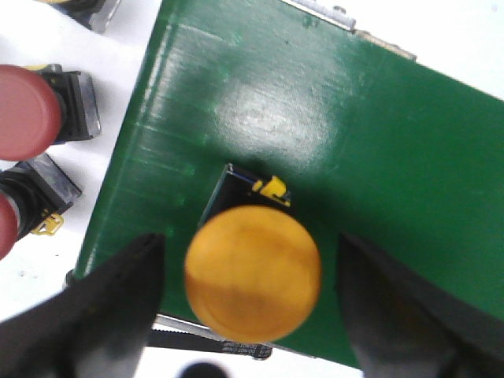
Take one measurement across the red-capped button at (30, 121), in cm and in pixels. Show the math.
Real span ≈ 3.5 cm
Opposite edges: (30, 71), (30, 157)
Span in the image = 157 - 71 = 86 px
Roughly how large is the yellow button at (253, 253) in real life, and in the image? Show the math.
Real span ≈ 3.9 cm
Opposite edges: (253, 205), (253, 342)
Span in the image = 342 - 205 = 137 px
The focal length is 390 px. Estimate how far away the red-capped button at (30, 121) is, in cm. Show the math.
Depth = focal length × real span / span in the image = 390 × 3.5 / 86 = 15.9 cm
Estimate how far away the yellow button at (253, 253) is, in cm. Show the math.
Depth = focal length × real span / span in the image = 390 × 3.9 / 137 = 11.1 cm
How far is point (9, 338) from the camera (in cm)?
6.3
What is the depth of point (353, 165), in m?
0.18
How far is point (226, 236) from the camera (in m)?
0.11
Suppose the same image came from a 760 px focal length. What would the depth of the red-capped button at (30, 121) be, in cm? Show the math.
Depth = focal length × real span / span in the image = 760 × 3.5 / 86 = 30.9 cm
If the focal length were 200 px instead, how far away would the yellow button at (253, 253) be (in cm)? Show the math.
Depth = focal length × real span / span in the image = 200 × 3.9 / 137 = 5.7 cm
